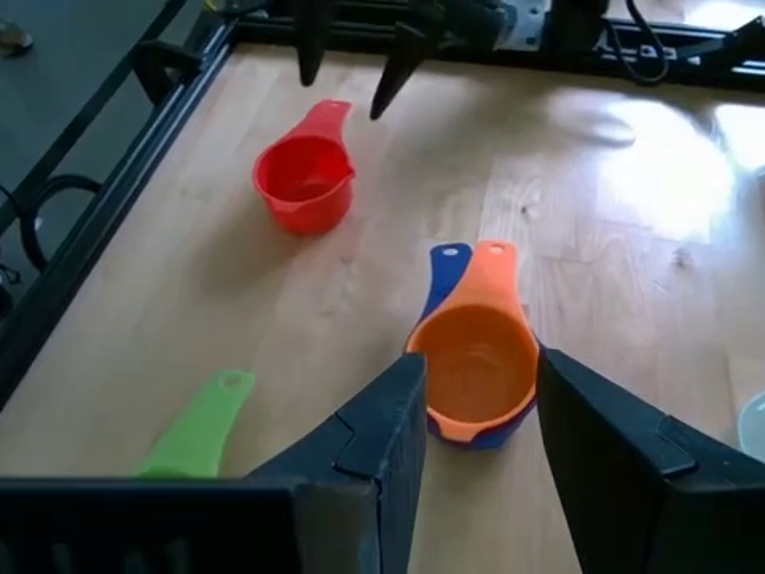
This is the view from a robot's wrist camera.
Suppose a robot labels objects in order along a horizontal pass, and the handle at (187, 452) gets an earlier label than the orange cup at (474, 340). Did it start at the right or left?
=> left
To get the red measuring cup at (303, 172) sliding away from the handle, which side of it do I hit, right or left, camera view?
=> left
From the camera's view, which side of the red measuring cup at (303, 172) should I push, right or left, to slide it toward the orange cup at (474, 340)?
=> left
Which is safer from a crop that removes the top part of the photo, the handle or the red measuring cup at (303, 172)?
=> the handle
Turn the image a quarter turn anticlockwise: which of the handle or the red measuring cup at (303, 172) is then nearer the right-hand edge?
=> the handle
Of the handle and the red measuring cup at (303, 172), is the red measuring cup at (303, 172) the one that isn't nearer the camera?
=> yes
